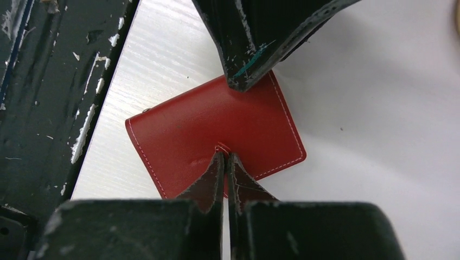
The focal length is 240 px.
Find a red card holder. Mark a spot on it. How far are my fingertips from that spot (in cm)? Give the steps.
Where the fingertips would meet: at (226, 157), depth ≈ 15.0 cm
Red card holder: at (215, 118), depth ≈ 15.1 cm
Ahead = object depth − fingertip depth = 15.1 − 15.0 = 0.1 cm
Right of the fingertips ≈ -0.7 cm
Down from the fingertips ≈ -2.4 cm
Distance = √(ahead² + right² + down²) = √(0.1² + (-0.7)² + (-2.4)²) = 2.5 cm
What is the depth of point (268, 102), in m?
0.154
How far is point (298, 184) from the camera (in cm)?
18.4
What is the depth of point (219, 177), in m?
0.101
